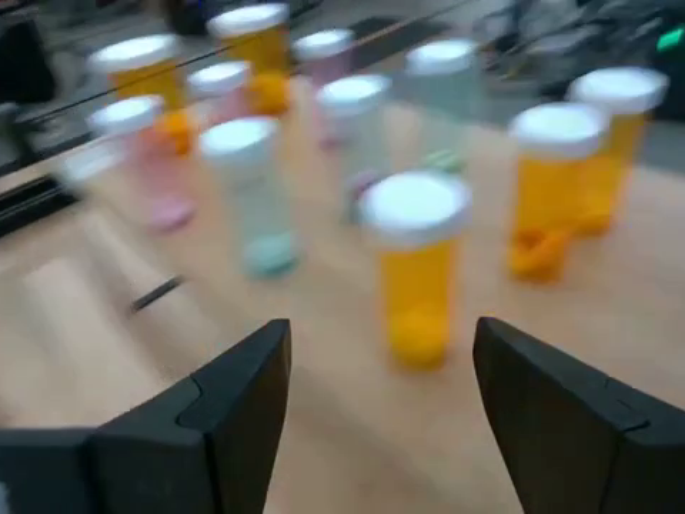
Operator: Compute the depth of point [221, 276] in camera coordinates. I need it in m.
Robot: 0.212 m
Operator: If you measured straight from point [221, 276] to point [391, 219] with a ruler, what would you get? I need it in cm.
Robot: 9.2 cm
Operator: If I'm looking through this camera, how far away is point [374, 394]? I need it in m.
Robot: 0.324 m
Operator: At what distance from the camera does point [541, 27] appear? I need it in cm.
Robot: 299.9 cm
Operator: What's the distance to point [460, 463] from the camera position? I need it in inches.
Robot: 11.0 in
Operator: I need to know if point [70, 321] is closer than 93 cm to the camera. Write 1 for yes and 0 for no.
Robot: 1
